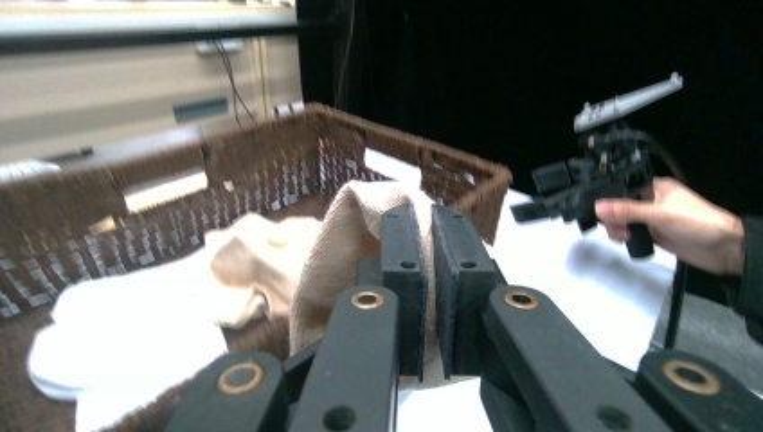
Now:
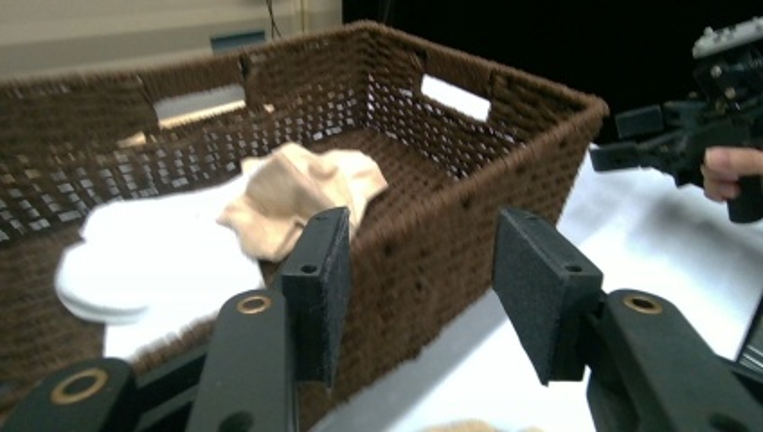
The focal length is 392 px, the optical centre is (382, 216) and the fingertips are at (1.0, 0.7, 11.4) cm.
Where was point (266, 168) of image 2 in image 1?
[226, 245]
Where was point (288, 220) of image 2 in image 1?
[248, 288]
